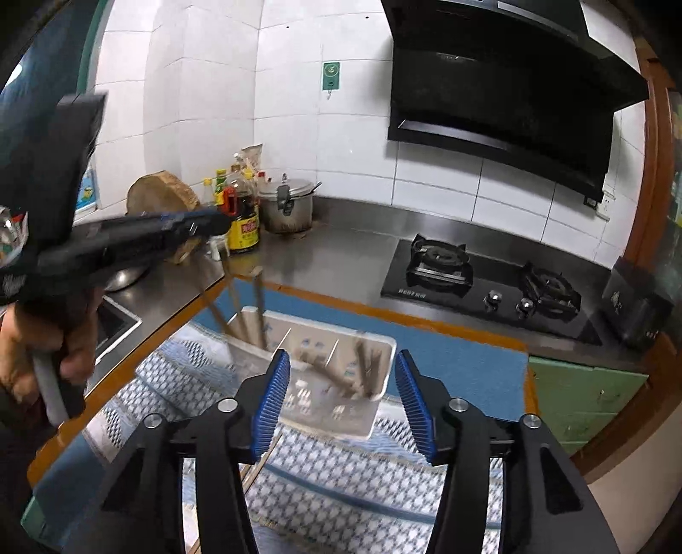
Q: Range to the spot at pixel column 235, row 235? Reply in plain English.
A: The spot at pixel column 235, row 235 has a depth from the camera of 795 mm.
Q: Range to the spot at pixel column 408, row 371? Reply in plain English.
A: The spot at pixel column 408, row 371 has a depth from the camera of 107 mm.
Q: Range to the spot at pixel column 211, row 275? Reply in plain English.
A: The spot at pixel column 211, row 275 has a depth from the camera of 706 mm.
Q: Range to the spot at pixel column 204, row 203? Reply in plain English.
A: The spot at pixel column 204, row 203 has a depth from the camera of 813 mm.
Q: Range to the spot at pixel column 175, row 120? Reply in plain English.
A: The spot at pixel column 175, row 120 has a depth from the camera of 622 mm.
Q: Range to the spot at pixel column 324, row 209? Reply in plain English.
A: The spot at pixel column 324, row 209 has a depth from the camera of 1084 mm.
